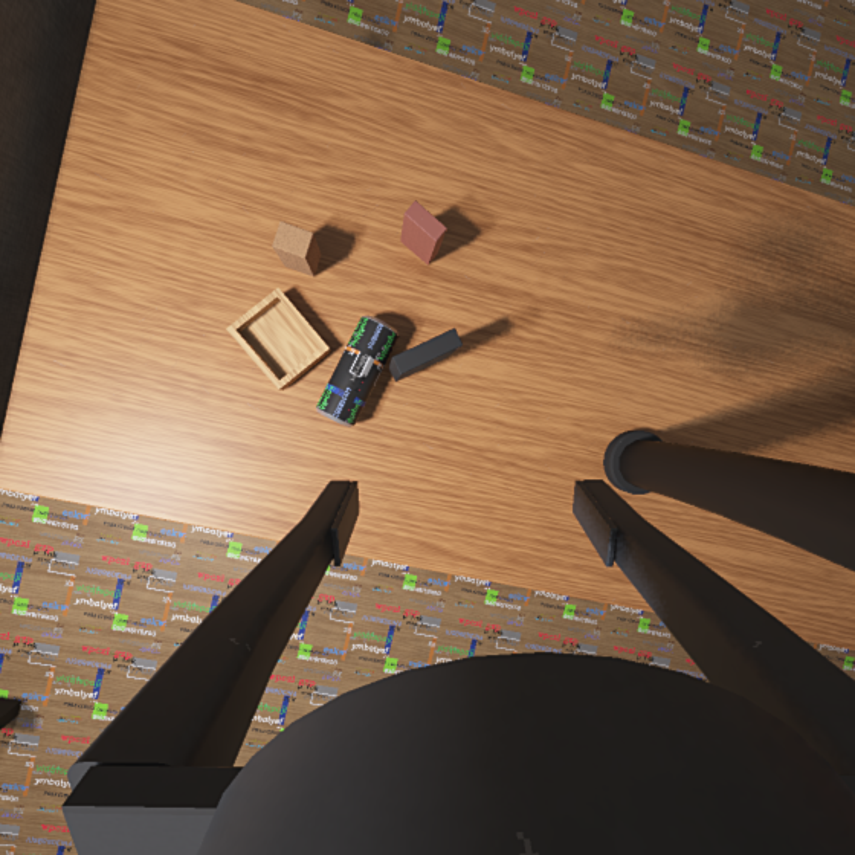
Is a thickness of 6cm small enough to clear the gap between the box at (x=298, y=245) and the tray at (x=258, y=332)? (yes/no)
No.
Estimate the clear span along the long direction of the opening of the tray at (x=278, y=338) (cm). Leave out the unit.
8
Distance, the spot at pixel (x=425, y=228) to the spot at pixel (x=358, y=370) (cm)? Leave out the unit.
18
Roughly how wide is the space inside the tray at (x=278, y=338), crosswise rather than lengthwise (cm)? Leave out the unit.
7
